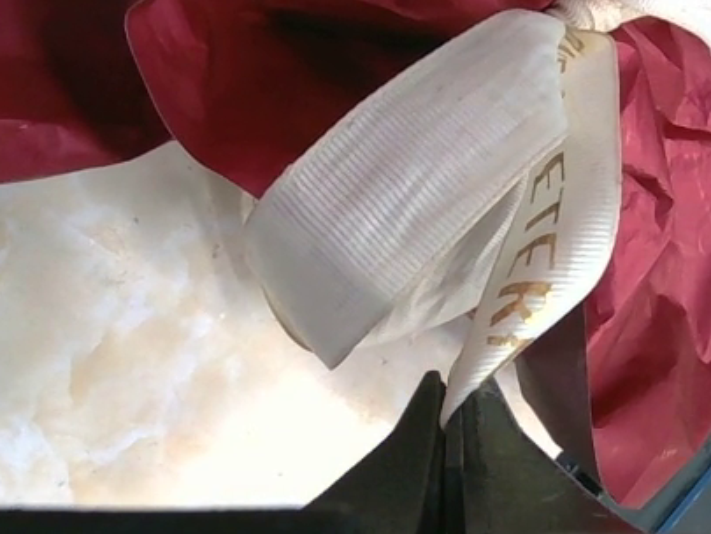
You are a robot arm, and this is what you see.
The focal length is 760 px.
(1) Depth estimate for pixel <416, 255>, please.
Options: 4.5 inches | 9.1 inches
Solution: 4.5 inches
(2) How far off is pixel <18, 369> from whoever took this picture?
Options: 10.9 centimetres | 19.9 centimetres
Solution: 19.9 centimetres
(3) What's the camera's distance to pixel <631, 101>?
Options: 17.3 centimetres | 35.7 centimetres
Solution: 17.3 centimetres
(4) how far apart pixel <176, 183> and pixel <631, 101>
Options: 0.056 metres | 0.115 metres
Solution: 0.115 metres
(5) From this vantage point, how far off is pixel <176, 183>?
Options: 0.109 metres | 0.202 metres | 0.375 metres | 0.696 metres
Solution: 0.202 metres
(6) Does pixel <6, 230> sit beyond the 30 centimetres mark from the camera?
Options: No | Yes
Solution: No
